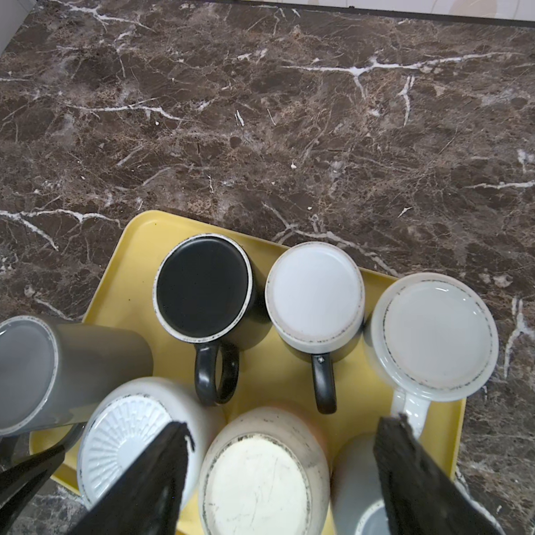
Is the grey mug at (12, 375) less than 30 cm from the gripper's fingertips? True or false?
True
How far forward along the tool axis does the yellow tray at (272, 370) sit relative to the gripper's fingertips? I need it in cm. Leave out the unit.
15.5
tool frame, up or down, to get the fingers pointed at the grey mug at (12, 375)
down
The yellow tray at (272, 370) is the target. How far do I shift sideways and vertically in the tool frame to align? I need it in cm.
left by 0.7, down by 13.0
